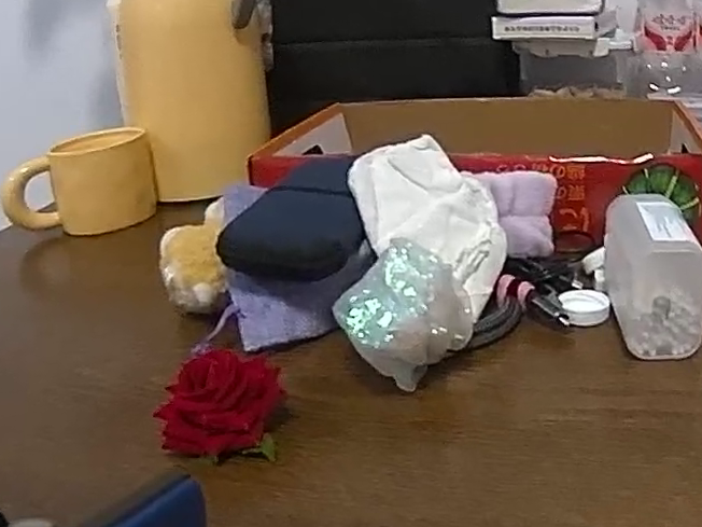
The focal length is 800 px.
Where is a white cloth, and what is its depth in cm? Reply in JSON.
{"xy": [409, 191], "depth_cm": 45.9}
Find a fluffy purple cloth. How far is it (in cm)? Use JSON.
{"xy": [522, 196], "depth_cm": 49.1}
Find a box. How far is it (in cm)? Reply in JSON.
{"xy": [672, 157], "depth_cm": 51.8}
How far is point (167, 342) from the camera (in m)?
0.452
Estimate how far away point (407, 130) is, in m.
0.761
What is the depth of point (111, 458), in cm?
34.1
